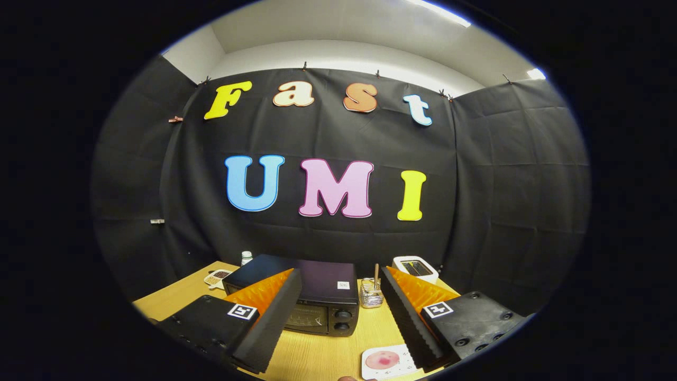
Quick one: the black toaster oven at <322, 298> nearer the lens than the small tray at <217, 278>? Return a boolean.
True

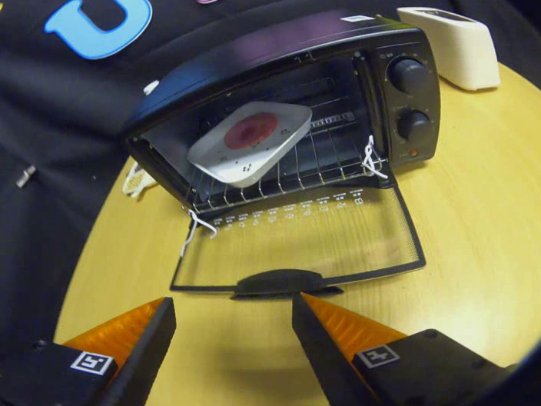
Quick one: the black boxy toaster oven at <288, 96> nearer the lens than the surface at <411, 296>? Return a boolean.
False

